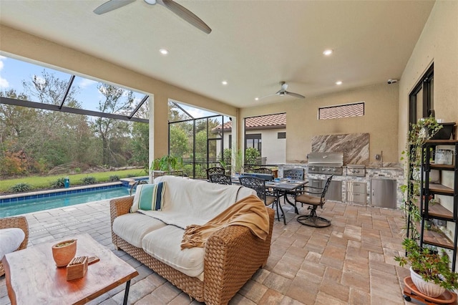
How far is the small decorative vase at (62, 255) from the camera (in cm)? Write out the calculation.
Edges: (64, 240), (64, 267)
Physical size: about 20.2 cm
Apparent size = 267 - 240 = 27 px
Focal length: about 190 px
Distance from the camera = focal length * physical size / apparent size = 190 * 20.2 / 27 = 142.1 cm
